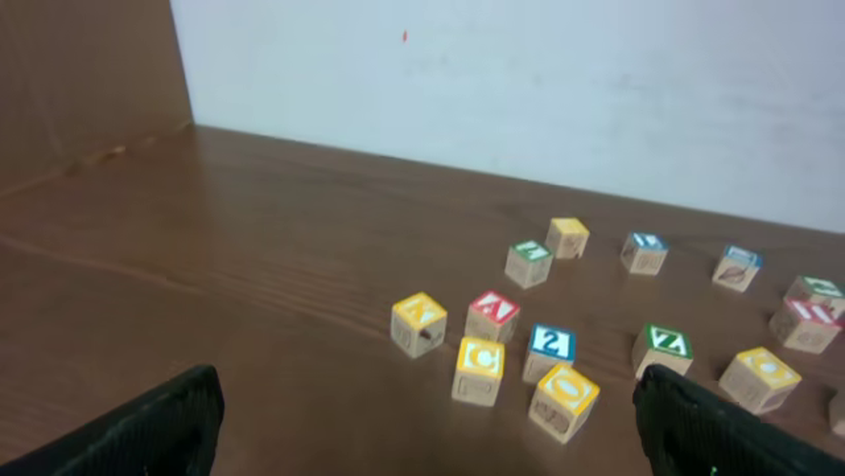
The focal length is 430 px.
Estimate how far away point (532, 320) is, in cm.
35.9
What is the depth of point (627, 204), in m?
0.566
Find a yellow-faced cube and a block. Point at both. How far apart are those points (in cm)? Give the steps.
Yellow-faced cube: pixel (568, 236), depth ≈ 42.9 cm
Block: pixel (568, 392), depth ≈ 26.3 cm
Difference in the image plane ≈ 11.1 cm
Depth difference = 42.9 − 26.3 = 16.6 cm
Total distance = √(difference in the image plane² + depth difference²) = √(11.1² + 16.6²) = 20.0 cm
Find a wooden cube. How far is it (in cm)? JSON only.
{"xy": [758, 381], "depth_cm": 28.7}
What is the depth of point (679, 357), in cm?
29.5
